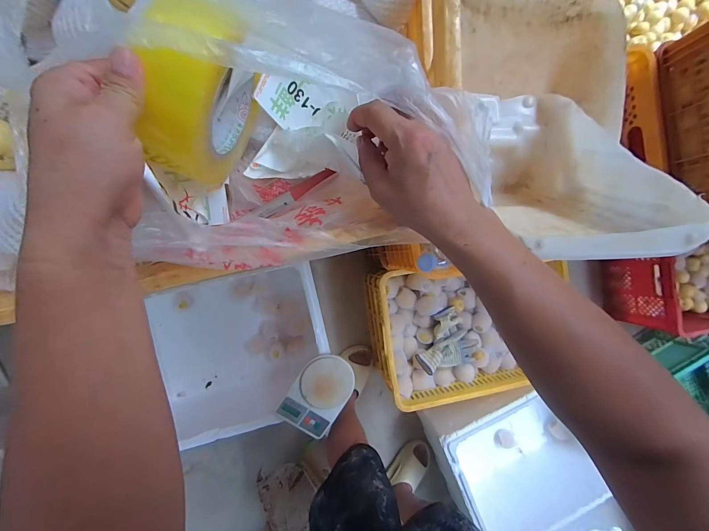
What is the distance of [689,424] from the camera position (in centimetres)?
23.5

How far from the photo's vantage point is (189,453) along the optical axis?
1170mm

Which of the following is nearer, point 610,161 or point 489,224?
point 489,224

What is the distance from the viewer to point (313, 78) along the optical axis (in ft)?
0.737

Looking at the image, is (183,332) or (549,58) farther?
(183,332)

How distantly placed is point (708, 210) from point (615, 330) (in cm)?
26.2

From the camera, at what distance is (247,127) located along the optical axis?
0.332m

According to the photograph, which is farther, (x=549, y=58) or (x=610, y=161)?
(x=549, y=58)

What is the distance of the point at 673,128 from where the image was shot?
71.7 centimetres

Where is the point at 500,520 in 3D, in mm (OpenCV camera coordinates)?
(582, 1018, 1296)

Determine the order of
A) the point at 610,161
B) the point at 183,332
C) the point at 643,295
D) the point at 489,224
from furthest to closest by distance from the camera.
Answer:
the point at 643,295, the point at 183,332, the point at 610,161, the point at 489,224

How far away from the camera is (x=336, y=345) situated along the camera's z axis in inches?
50.87

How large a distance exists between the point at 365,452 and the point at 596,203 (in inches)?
27.84

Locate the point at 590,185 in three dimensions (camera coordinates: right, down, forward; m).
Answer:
(0.407, -0.138, 0.562)

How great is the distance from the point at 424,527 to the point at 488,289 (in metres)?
0.548

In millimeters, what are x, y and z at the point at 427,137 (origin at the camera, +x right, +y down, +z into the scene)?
(53, -92, 235)

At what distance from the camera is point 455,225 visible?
25.6 centimetres

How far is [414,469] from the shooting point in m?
1.237

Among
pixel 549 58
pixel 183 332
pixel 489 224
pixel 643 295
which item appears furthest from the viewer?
pixel 643 295

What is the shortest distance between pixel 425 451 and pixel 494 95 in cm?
123.5

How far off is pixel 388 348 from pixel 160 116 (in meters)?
0.836

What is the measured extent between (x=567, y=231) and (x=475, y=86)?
36.9cm

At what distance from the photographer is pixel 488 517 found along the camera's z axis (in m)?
1.308
